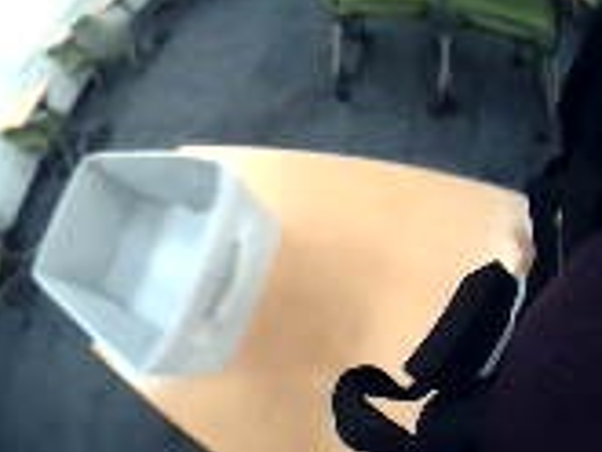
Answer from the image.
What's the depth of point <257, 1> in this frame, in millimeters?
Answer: About 1995 millimeters from the camera.
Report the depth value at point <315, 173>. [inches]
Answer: The camera is 17.4 inches from point <315, 173>.
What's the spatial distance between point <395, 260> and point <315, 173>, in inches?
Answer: Straight line: 6.6 inches.
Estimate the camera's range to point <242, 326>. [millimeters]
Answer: Maybe 365 millimeters.
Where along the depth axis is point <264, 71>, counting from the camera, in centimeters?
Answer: Somewhere near 160.4 centimeters.
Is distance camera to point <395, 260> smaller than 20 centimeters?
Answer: no
